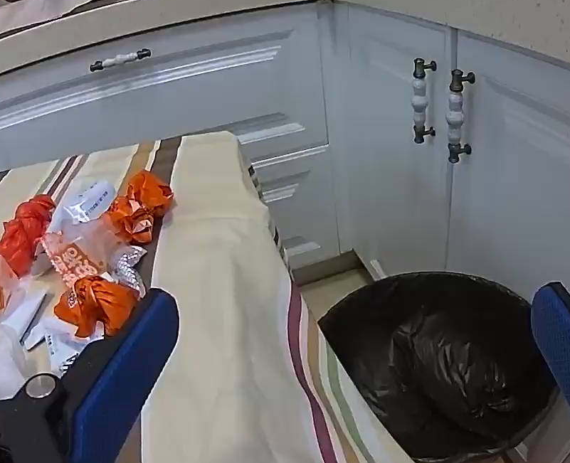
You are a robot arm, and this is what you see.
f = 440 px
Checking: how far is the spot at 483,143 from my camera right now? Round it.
Estimated at 18 in.
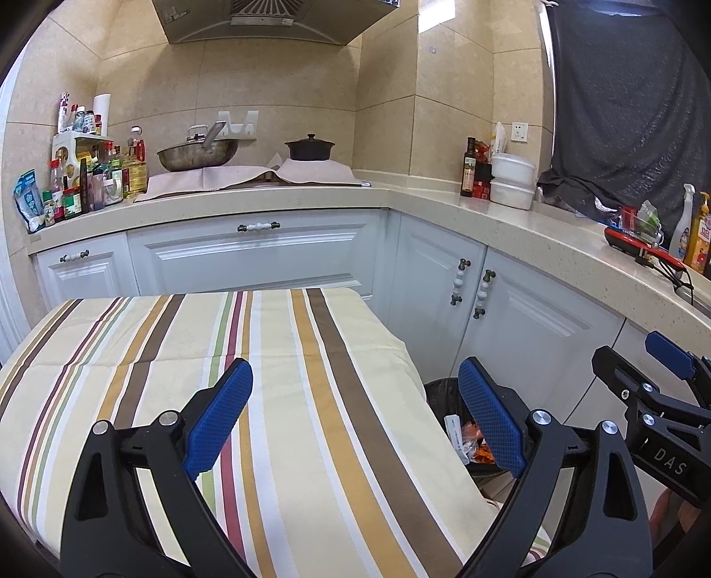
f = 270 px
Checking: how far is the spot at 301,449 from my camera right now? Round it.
Estimated at 9 in.
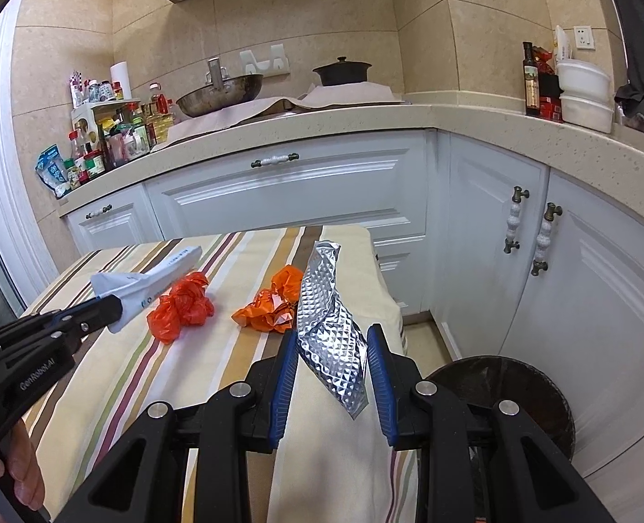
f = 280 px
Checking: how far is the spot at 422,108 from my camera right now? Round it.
Estimated at 23 in.
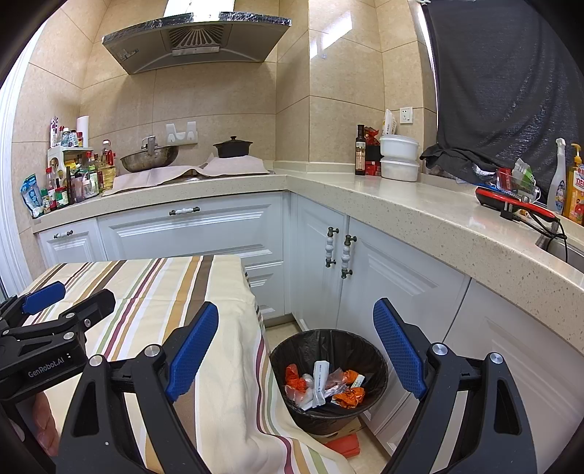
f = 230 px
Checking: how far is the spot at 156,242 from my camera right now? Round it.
Estimated at 29 in.
